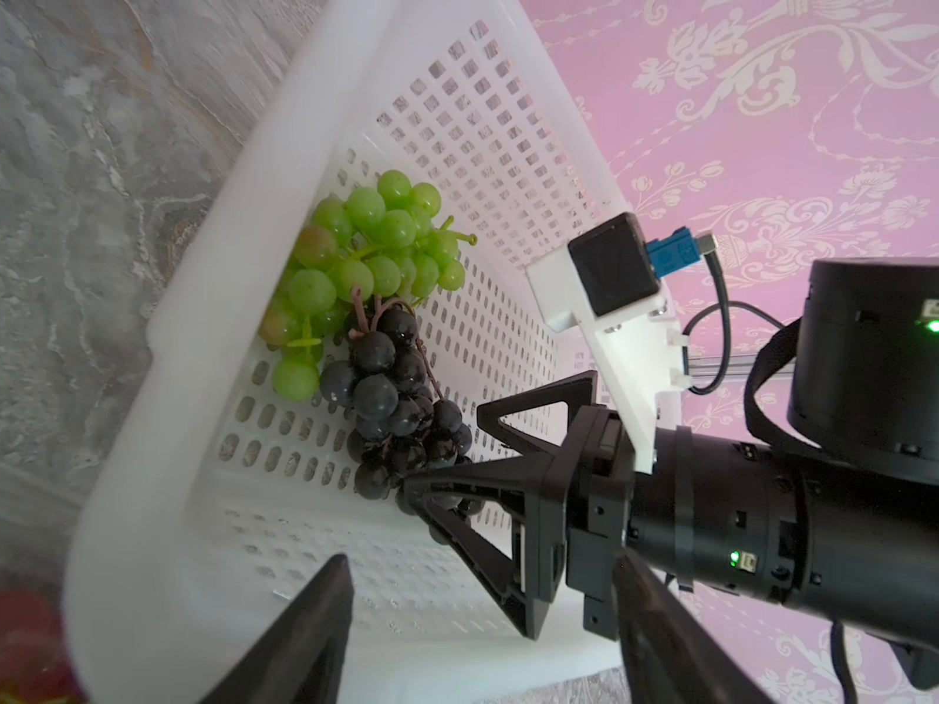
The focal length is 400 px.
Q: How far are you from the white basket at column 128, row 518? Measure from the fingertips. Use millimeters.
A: ~71 mm.
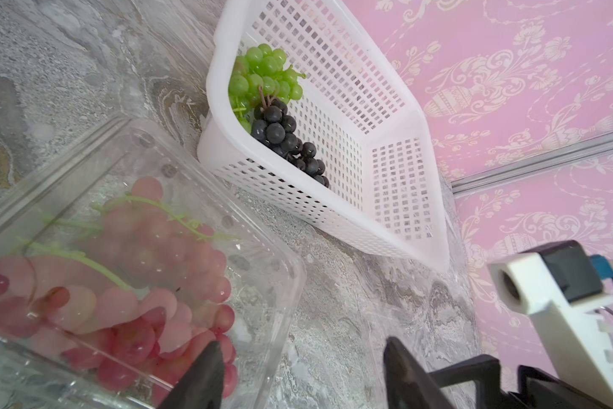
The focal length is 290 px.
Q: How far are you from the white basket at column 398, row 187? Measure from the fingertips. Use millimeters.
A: ~384 mm.
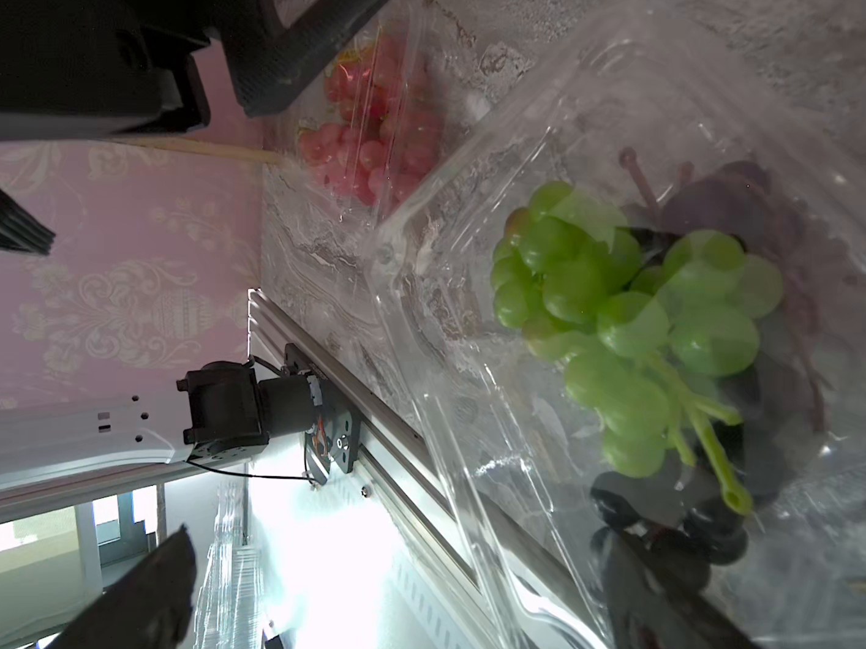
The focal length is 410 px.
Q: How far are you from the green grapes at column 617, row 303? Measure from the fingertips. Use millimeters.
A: ~91 mm.
